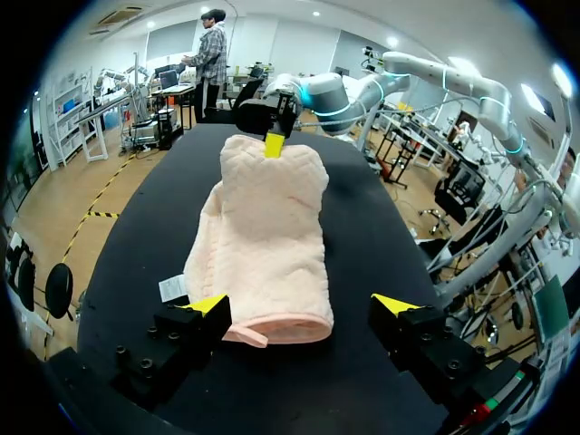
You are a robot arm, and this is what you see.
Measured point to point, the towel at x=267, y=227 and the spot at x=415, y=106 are 518.4 centimetres apart.
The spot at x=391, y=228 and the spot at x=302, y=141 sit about 43.0 centimetres from each other.
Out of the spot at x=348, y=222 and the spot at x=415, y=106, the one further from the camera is the spot at x=415, y=106.
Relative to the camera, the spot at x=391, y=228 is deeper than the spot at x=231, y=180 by 16.1 centimetres.
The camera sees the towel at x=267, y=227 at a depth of 27.0 centimetres.
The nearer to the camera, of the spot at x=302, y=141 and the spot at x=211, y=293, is the spot at x=211, y=293.
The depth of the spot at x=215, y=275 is 24.1 centimetres.
